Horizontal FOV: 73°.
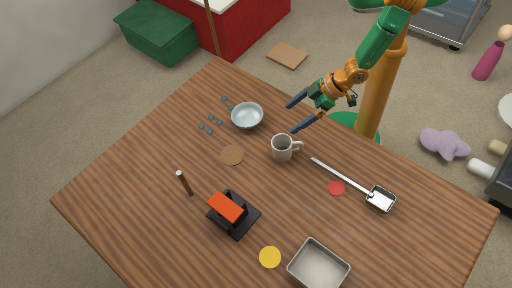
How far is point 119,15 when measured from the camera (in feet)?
8.317

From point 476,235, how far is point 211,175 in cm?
76.3

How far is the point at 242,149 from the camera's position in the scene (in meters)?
1.131

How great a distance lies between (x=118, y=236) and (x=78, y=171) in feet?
4.267

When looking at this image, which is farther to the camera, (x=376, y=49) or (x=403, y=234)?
(x=403, y=234)

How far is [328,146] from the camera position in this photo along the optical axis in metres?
1.113

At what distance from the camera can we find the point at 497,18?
250.0 centimetres

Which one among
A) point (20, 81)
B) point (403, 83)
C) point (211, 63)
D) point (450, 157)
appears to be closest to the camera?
point (211, 63)

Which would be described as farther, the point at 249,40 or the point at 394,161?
the point at 249,40

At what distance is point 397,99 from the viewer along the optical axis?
2187 mm

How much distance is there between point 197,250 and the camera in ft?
3.176

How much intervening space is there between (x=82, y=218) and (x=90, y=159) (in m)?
1.216

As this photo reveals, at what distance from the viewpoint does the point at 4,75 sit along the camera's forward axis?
2.302m

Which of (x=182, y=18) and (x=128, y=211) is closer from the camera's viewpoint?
(x=128, y=211)

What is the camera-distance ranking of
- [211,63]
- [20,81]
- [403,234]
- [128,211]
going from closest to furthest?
[403,234] < [128,211] < [211,63] < [20,81]

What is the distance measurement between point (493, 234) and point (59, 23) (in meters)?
2.928

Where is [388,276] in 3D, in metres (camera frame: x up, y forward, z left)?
(-0.340, 0.885, -0.340)

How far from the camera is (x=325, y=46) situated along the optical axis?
8.228 feet

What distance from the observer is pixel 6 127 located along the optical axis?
2.367m

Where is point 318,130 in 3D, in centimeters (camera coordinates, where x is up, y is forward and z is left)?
(4.5, 115.0, -20.8)

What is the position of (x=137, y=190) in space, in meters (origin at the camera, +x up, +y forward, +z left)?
(-0.147, 1.090, 0.374)

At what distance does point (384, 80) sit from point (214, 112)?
698 mm

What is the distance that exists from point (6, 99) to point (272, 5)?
198.2cm
